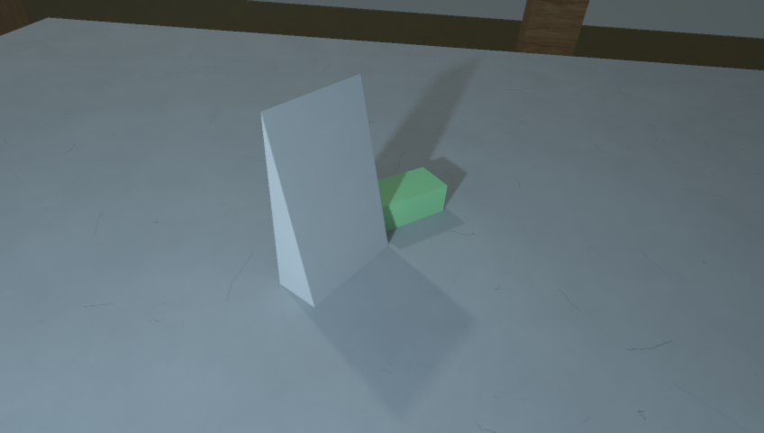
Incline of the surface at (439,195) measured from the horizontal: 90°
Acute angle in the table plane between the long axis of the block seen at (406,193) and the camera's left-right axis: 33°
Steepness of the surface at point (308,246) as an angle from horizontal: 76°
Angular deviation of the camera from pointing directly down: 53°
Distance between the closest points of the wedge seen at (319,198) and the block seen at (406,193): 5 millimeters
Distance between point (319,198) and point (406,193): 91 millimeters
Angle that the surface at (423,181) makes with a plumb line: 90°
